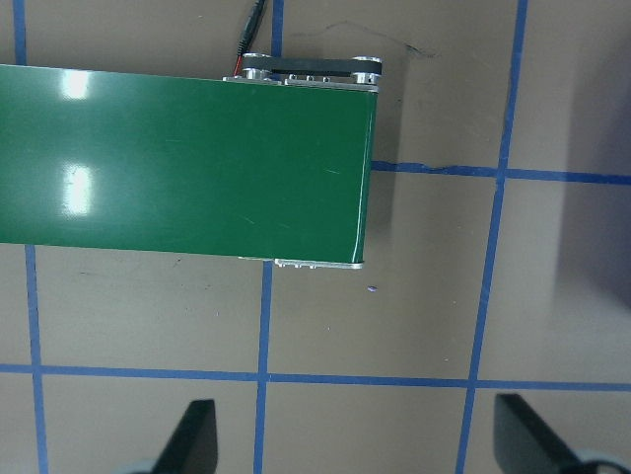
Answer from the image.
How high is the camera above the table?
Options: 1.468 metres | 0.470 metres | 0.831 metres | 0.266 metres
0.470 metres
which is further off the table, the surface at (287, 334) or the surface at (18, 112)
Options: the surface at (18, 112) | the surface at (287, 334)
the surface at (18, 112)
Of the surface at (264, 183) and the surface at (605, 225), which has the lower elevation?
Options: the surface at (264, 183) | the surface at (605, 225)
the surface at (605, 225)
